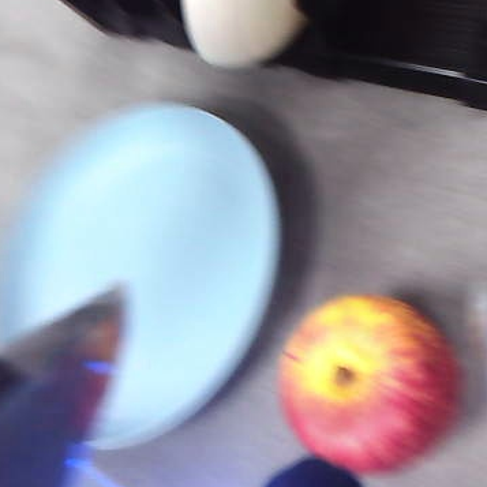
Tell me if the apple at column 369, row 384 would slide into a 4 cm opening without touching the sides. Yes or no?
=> no
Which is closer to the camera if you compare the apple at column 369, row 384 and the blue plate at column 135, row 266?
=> Going with the apple.
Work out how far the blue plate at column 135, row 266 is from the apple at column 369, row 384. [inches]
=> Roughly 7.6 in in a straight line.
